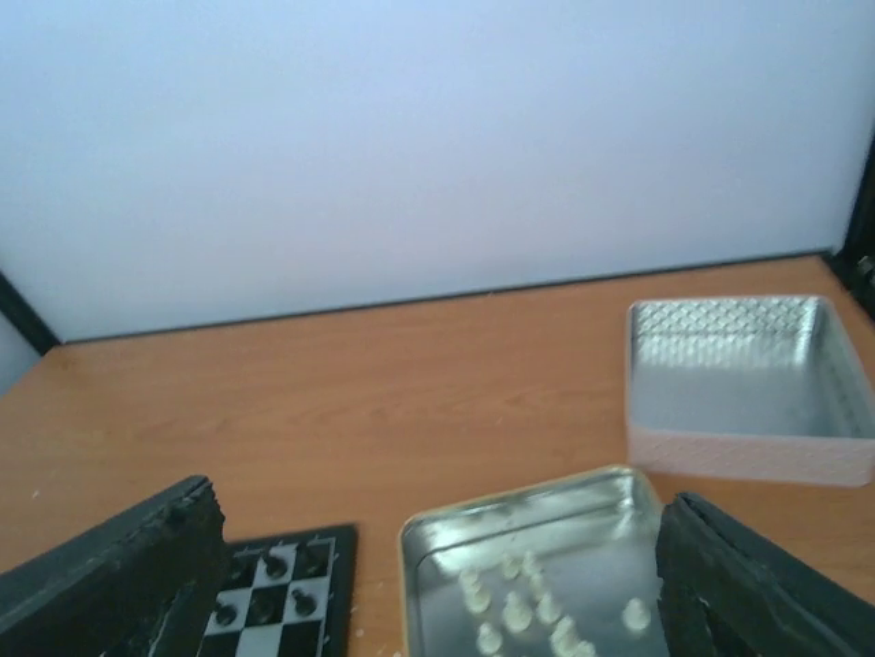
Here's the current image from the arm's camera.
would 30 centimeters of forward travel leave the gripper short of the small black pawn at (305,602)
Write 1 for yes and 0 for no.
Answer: 0
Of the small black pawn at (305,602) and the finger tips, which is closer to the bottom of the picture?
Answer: the small black pawn at (305,602)
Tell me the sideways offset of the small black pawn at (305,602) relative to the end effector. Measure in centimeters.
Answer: left by 10.3 centimeters
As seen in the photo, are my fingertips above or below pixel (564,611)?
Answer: above
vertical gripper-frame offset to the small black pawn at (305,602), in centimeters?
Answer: down by 29.8 centimeters
